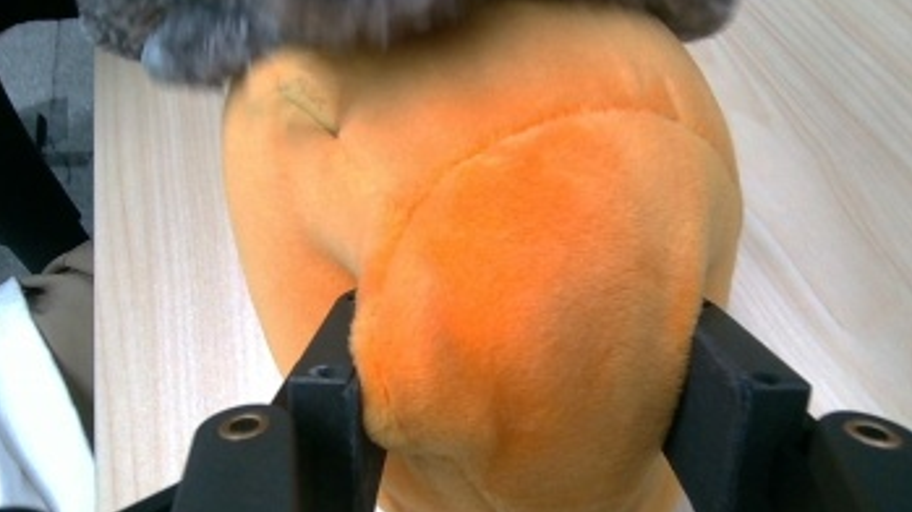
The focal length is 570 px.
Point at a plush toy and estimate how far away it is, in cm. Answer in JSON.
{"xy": [482, 173], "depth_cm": 7.3}
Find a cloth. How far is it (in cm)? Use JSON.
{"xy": [1, 453], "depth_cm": 24.0}
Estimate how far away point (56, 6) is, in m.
1.081
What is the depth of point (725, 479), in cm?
7.2
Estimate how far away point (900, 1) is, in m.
0.245
